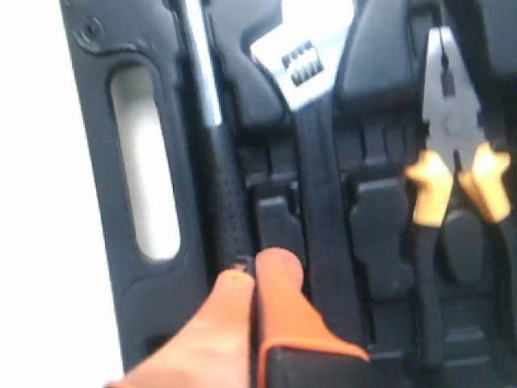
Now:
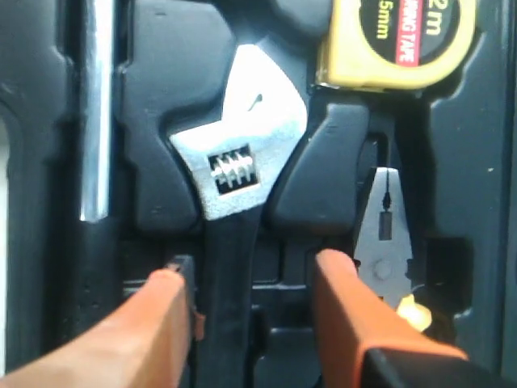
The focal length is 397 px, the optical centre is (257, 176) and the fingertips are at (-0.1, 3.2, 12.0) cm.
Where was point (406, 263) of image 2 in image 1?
[475, 114]
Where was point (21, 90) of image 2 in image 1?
[150, 41]
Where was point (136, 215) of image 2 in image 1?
[240, 116]
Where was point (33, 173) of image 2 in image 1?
[170, 98]
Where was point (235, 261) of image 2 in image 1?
[319, 138]
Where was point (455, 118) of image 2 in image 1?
out of view
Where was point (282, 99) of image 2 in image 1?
out of view
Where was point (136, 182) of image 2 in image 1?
[235, 92]
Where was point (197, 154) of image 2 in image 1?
[273, 58]
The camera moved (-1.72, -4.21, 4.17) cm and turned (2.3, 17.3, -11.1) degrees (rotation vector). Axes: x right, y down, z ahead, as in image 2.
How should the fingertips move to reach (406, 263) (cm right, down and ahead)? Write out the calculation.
In image 1: (475, 114)
Lens distortion: small
Corrected for the turn = (475, 114) rotated by (-2.3, -17.3, 11.1) degrees = (343, 163)
Shift in y = 163 - 263 = -100 px
Pixels from centre = 163 - 176 = -13 px
Depth = (focal length * move down - pixels from centre * move ahead) / shift = (397 * (-4.21) - (-13) * 4.17) / (-100) = (-1671.37 - (-54.21)) / (-100) = -1617.16 / (-100) = 16.2 cm
Right of the camera = (x - centre x) * depth / focal length = (406 - 257) * 16.2 / 397 = 6.1 cm
Down from the camera = (y - centre y) * depth / focal length = (263 - 176) * 16.2 / 397 = 3.6 cm
Offset = (right, down, depth) - fingertips = (6.1, 3.6, 16.2) - (-0.1, 3.2, 12.0) = (6.2, 0.4, 4.2) cm
If I closed now, would that point be between the fingertips? no
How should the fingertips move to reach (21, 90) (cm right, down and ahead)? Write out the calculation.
In image 1: (150, 41)
Lens distortion: small
Corrected for the turn = (150, 41) rotated by (-2.3, -17.3, 11.1) degrees = (41, 10)
Shift in y = 10 - 90 = -80 px
Pixels from centre = 10 - 176 = -166 px
Depth = (focal length * move down - pixels from centre * move ahead) / shift = (397 * (-4.21) - (-166) * 4.17) / (-80) = (-1671.37 - (-692.22)) / (-80) = -979.15 / (-80) = 12.2 cm
Right of the camera = (x - centre x) * depth / focal length = (21 - 257) * 12.2 / 397 = -7.3 cm
Down from the camera = (y - centre y) * depth / focal length = (90 - 176) * 12.2 / 397 = -2.6 cm
Offset = (right, down, depth) - fingertips = (-7.3, -2.6, 12.2) - (-0.1, 3.2, 12.0) = (-7.2, -5.8, 0.2) cm
If I closed now, would that point be between the fingertips? no
